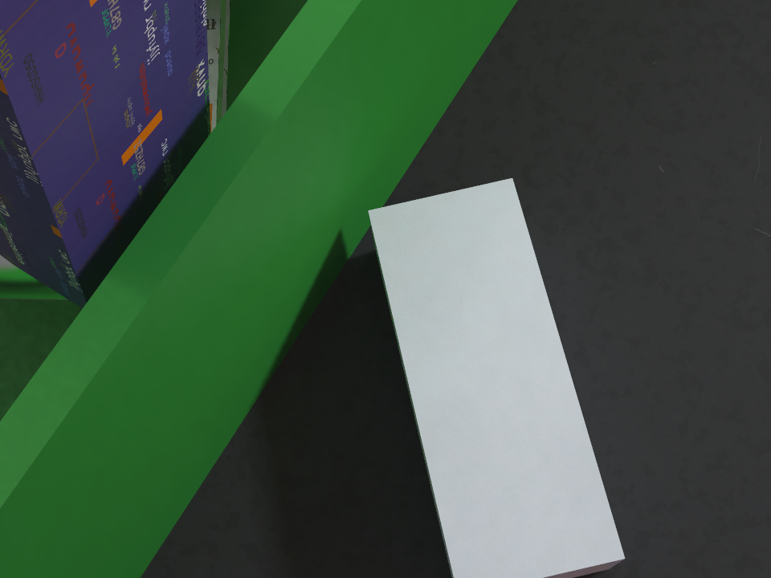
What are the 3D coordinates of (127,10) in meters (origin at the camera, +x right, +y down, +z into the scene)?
(-0.052, -0.056, 0.201)

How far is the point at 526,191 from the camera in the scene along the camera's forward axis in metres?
0.378

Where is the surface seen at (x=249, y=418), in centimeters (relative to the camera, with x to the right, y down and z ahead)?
(-4.8, 4.6, 35.4)

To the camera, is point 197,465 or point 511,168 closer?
point 197,465

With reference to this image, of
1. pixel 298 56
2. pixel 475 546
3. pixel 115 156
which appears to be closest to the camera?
pixel 115 156

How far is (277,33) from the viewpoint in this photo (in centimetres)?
40.7

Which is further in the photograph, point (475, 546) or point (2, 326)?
point (2, 326)

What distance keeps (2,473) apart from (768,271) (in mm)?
265

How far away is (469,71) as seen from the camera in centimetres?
39.5

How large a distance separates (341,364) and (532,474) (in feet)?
0.280

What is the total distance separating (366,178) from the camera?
13.62 inches

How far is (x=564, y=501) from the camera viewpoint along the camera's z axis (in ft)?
0.994

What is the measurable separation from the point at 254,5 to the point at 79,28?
23.5cm

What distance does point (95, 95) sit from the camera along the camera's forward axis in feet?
0.686

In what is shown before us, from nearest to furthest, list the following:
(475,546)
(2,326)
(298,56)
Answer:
(298,56) → (475,546) → (2,326)

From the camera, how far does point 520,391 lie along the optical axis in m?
0.316

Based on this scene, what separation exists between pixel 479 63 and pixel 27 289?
199 mm

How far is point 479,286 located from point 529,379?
0.035 meters

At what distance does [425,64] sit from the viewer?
34.3 cm

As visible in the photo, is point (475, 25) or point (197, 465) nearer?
point (197, 465)

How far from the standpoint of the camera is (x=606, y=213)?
0.372 m

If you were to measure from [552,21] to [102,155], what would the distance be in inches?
9.12

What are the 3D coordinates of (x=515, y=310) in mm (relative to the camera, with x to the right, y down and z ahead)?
(42, 7, 325)
